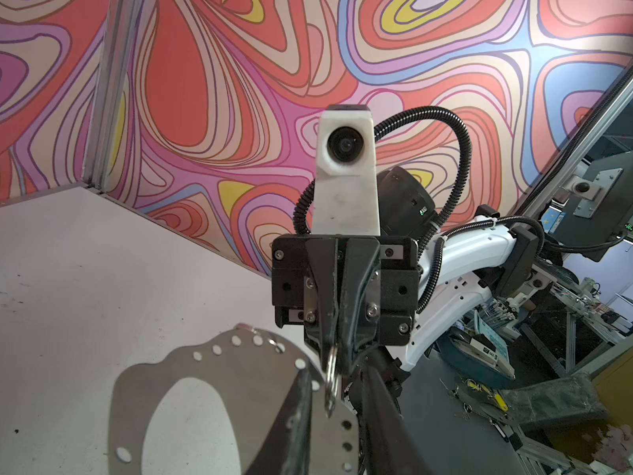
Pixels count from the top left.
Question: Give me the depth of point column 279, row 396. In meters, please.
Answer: It's about 0.469 meters away.

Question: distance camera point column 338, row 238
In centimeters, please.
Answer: Its depth is about 17.0 centimeters.

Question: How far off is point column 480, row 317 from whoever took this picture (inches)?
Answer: About 35.0 inches.

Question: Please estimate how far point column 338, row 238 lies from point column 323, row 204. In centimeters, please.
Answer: Close to 2.4 centimeters.

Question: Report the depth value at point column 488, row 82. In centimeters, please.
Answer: Approximately 56.4 centimeters.

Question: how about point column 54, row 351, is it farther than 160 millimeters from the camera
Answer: Yep.

